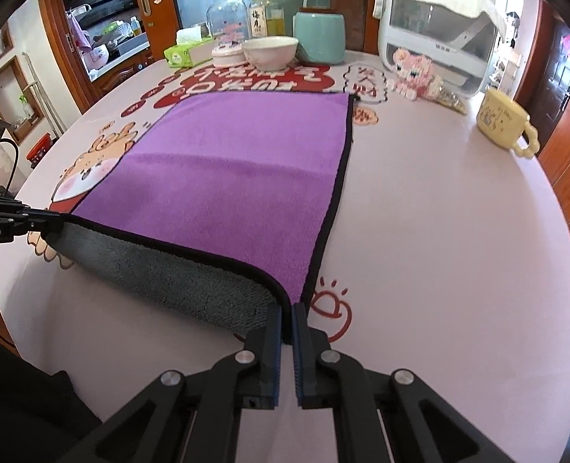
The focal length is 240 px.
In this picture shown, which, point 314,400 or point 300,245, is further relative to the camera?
point 300,245

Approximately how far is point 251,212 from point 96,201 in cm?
20.7

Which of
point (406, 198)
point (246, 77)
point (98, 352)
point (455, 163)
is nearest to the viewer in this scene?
point (98, 352)

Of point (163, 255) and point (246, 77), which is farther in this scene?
point (246, 77)

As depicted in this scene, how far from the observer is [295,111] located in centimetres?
28.8

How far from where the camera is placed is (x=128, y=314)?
0.158 m

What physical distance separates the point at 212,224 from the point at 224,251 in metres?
0.031

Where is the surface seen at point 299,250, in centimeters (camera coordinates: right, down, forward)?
(1.1, 1.4, 18.0)

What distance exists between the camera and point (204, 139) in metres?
0.266

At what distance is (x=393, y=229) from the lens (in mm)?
190

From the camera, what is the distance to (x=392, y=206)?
0.204m

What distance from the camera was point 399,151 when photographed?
0.247 metres

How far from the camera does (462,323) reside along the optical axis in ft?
0.462

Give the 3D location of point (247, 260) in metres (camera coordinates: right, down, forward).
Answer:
(-0.028, 0.021, 0.177)

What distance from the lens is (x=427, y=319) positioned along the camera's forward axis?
0.482 feet

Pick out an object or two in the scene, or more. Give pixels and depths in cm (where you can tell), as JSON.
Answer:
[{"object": "yellow mug", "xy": [504, 123]}, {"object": "teal jar", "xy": [320, 36]}, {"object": "table", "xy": [441, 252], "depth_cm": 17.6}, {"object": "white appliance", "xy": [437, 48]}]

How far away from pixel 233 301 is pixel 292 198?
0.361ft

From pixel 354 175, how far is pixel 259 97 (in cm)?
20.3
